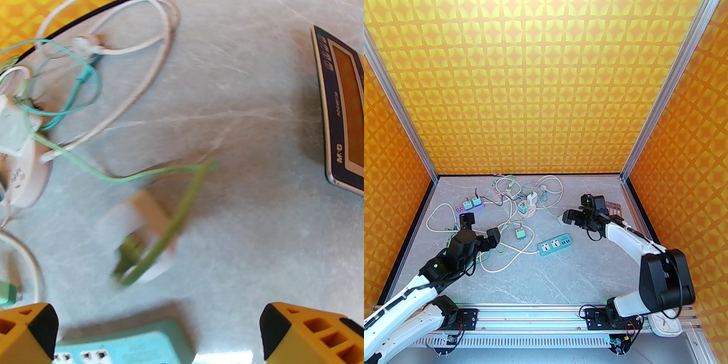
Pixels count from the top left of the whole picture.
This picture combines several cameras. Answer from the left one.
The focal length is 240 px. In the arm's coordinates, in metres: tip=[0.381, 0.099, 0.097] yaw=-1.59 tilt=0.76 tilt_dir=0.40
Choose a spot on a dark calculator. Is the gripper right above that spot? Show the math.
Dark calculator: at (345, 117)
Where the gripper would land: (200, 280)
Gap right in the image ≈ 0.119 m
Gap up in the image ≈ 0.103 m
Image right, in the arm's axes = (cos(yaw), sin(yaw)) = (cos(-1.59), sin(-1.59)) = (-0.019, -1.000)
Image up, in the arm's axes = (-sin(yaw), cos(yaw)) = (1.000, -0.019)
Move = gap right × image right + gap up × image up = 0.119 × (-0.019, -1.000) + 0.103 × (1.000, -0.019) = (0.101, -0.121) m
New position = tip + move = (0.381, 0.099) + (0.101, -0.121) = (0.482, -0.022) m
Distance to move = √(0.101² + (-0.121)²) = 0.158 m
Lined up (within 0.02 m)? 0.158 ≥ 0.02, so no
